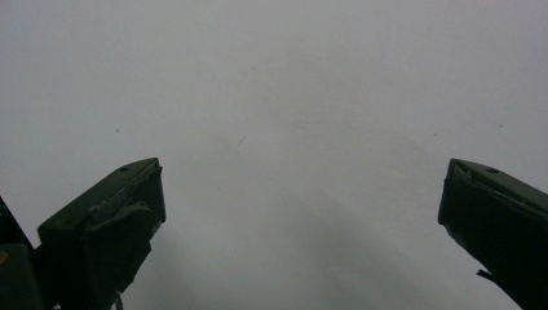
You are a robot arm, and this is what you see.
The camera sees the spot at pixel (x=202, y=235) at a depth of 6 inches.
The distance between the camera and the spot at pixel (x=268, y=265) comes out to 5 inches.
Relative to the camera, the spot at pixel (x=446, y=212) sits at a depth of 3 inches.
